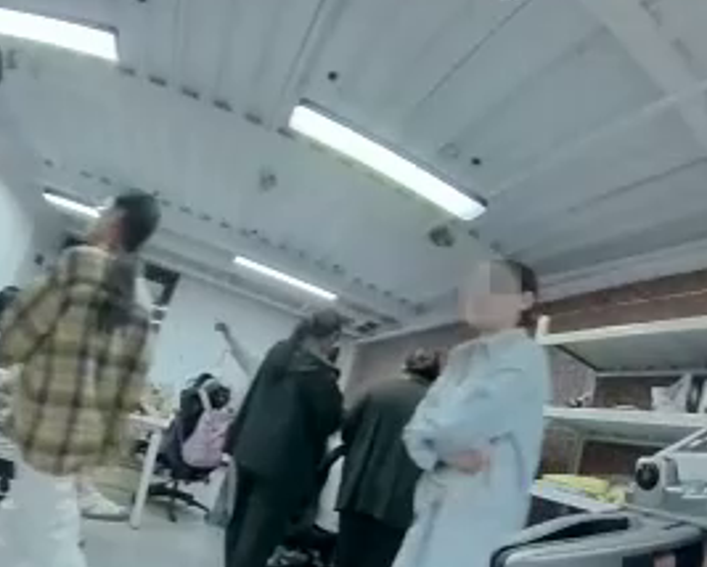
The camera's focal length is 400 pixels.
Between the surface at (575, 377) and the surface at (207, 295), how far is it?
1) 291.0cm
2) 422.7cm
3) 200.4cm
2)

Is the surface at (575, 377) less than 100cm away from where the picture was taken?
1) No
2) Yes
1)

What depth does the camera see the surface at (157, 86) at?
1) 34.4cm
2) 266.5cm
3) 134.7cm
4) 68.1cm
2)

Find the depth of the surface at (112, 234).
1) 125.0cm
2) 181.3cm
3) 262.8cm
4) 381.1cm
1)

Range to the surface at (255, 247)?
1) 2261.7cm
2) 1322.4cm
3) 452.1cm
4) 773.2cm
3)

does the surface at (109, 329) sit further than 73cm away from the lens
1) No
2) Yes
2)

